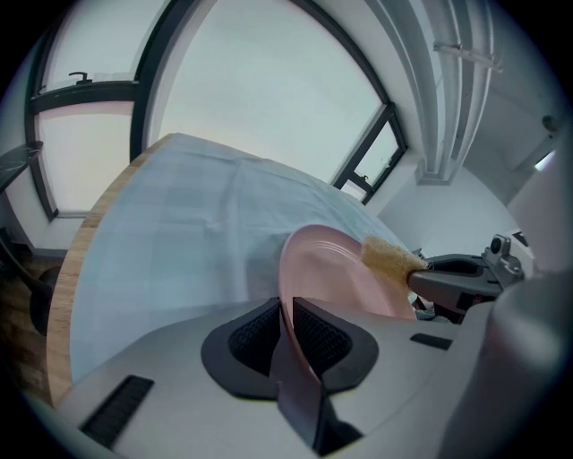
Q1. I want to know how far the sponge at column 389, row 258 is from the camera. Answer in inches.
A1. The camera is 5.6 in from the sponge at column 389, row 258.

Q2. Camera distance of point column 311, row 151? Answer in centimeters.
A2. Estimated at 101.3 cm.

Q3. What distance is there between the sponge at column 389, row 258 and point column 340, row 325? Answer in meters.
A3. It comes to 0.129 m.

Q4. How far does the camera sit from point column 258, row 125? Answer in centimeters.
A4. Around 71.7 cm.

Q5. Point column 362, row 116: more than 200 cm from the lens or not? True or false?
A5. False.

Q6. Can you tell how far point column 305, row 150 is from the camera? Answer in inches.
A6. Somewhere near 38.8 in.

